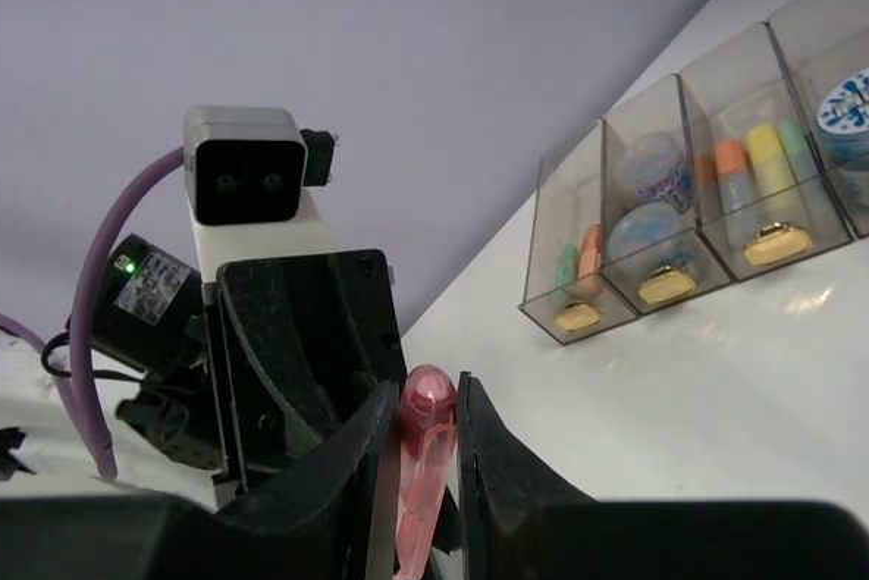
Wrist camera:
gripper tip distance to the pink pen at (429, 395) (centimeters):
0.8
